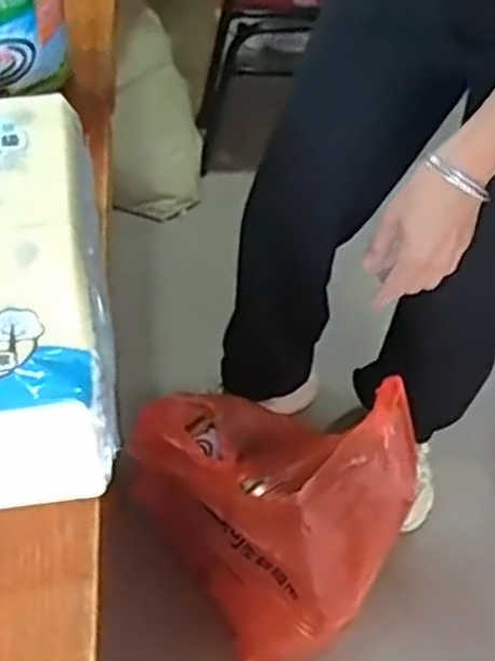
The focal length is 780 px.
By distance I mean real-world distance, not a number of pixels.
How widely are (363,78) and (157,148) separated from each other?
0.676 m

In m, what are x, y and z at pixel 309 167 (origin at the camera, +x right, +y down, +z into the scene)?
(0.068, -0.184, 0.924)

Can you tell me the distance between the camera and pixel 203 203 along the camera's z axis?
1.515 meters

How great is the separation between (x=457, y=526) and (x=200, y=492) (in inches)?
17.22

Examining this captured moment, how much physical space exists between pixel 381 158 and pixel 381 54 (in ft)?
0.379

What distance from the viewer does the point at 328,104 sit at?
0.877m

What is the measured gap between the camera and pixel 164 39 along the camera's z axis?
4.695 feet

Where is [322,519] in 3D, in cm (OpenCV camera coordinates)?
(6.8, 17.3, 71.5)

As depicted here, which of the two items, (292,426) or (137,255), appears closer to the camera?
(292,426)

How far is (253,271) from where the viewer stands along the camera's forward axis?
3.254 ft

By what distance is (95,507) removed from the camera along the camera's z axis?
42.4 centimetres

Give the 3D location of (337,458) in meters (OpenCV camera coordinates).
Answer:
(0.078, 0.113, 0.691)

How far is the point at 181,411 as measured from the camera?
836 millimetres

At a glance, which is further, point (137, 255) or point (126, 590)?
point (137, 255)

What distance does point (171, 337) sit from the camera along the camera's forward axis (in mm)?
1389

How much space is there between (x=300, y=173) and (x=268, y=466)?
363mm

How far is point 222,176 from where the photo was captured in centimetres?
155.4

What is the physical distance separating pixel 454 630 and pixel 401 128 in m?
0.597

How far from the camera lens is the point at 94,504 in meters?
0.425

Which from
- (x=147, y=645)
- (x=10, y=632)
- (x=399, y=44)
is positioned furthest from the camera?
(x=147, y=645)

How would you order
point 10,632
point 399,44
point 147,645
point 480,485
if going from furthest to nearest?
point 480,485
point 147,645
point 399,44
point 10,632

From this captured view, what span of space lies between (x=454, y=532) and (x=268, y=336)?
1.183 ft

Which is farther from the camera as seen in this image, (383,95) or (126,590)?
(126,590)
